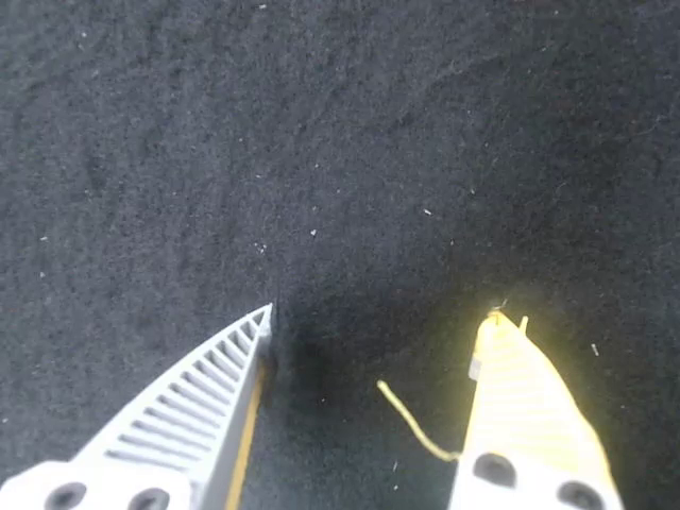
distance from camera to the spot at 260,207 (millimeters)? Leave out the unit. 140
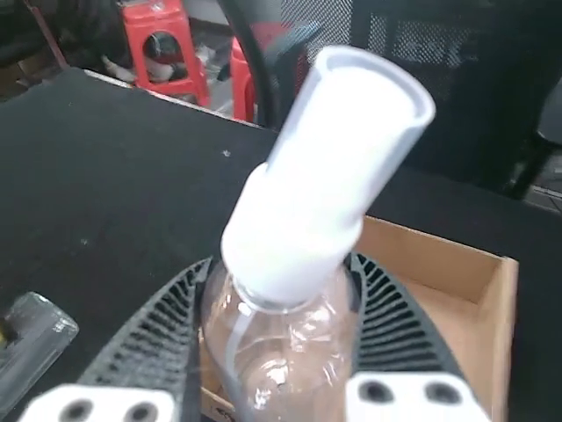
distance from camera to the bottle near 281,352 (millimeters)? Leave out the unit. 102
